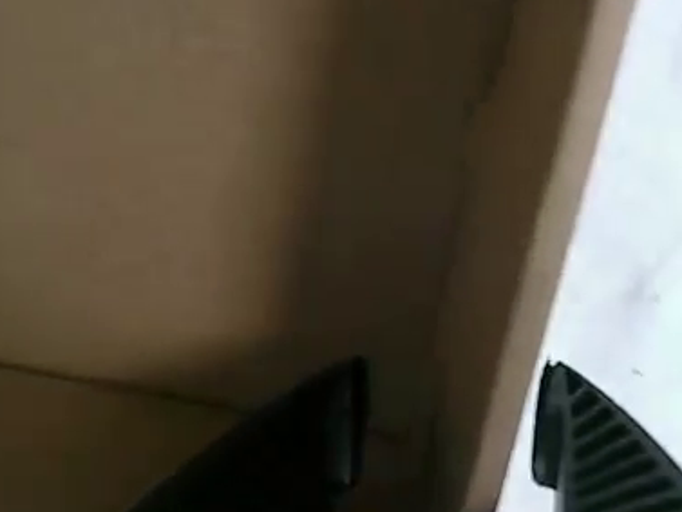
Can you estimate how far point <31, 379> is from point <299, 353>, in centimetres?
I get 5.0 cm.

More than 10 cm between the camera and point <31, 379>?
Yes.

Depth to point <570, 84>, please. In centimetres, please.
Its depth is about 9.2 cm.

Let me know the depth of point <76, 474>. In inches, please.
About 5.5 in from the camera.

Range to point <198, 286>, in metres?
Looks like 0.153 m.

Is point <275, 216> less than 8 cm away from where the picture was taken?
No.

